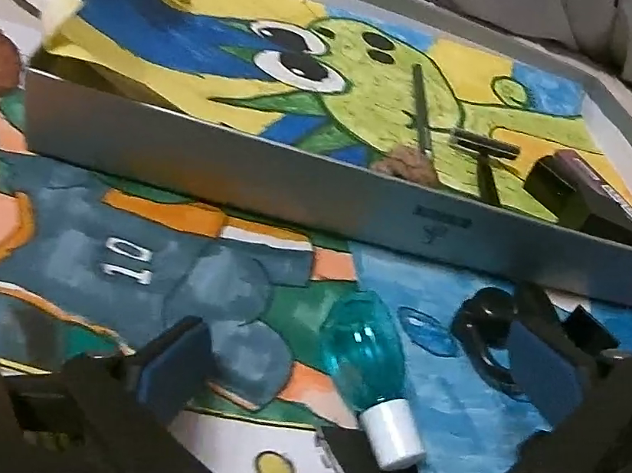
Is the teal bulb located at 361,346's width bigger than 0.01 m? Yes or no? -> yes
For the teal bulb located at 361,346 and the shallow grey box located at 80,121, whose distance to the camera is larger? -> the shallow grey box
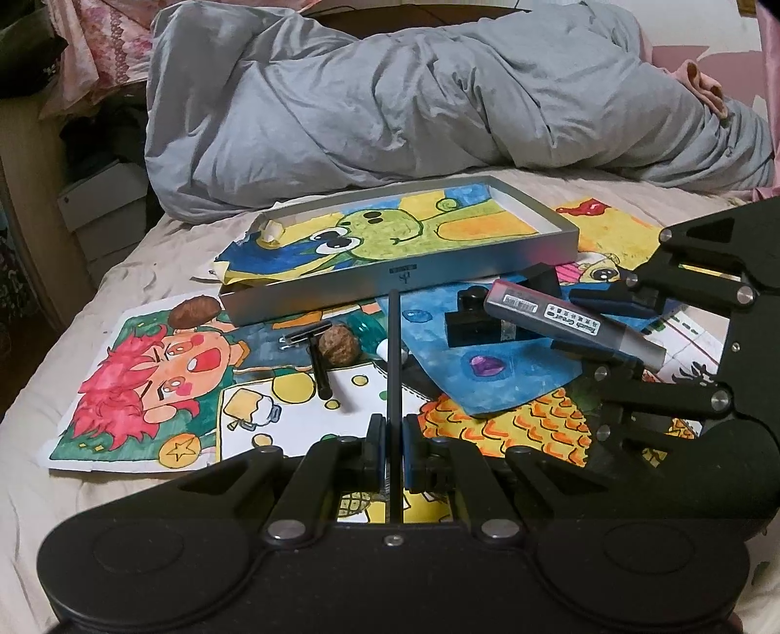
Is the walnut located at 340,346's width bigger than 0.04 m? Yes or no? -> no
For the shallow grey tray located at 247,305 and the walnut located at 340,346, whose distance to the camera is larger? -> the shallow grey tray
